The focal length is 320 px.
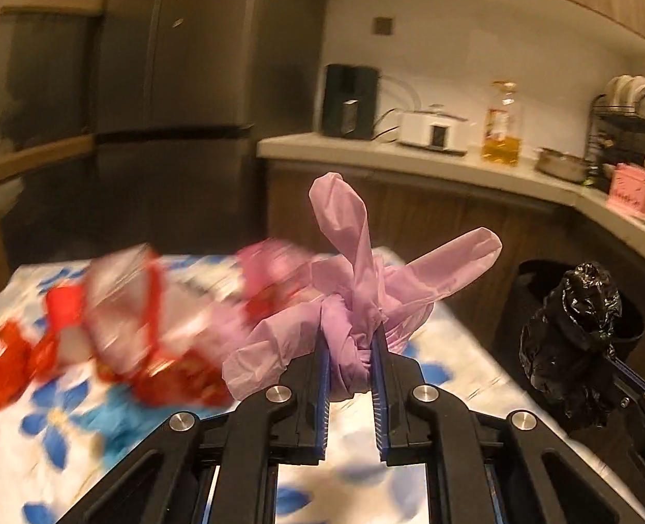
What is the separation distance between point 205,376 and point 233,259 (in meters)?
0.300

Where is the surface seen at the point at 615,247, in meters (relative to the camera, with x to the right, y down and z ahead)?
(0.689, -0.030, 0.517)

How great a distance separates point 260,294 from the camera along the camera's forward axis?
11.72 inches

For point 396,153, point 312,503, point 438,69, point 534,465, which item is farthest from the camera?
point 438,69

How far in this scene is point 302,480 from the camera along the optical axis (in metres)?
0.199

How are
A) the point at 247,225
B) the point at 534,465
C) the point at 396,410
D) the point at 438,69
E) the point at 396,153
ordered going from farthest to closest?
the point at 438,69
the point at 247,225
the point at 396,153
the point at 396,410
the point at 534,465

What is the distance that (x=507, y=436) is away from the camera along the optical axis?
0.057 m

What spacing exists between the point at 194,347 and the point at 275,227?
0.836 m

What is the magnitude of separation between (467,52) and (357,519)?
1.537 m

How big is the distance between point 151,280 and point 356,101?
107.8 cm

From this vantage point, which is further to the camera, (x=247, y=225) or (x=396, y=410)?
(x=247, y=225)

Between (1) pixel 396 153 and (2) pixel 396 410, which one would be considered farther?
(1) pixel 396 153

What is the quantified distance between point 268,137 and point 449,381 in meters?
0.909

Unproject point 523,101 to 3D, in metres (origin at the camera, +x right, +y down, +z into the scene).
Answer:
(0.878, -0.716, 1.078)

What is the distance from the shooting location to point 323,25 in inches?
45.44

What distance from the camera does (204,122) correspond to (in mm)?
803

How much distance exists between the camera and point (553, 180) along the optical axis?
34.33 inches

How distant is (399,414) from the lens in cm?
7.0

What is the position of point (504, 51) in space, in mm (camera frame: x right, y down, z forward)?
(781, -932, 1011)

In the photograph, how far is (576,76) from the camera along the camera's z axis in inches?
36.57

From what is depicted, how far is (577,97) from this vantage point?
97.3cm

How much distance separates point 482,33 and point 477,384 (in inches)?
56.72

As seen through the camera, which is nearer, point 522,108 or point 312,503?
point 312,503
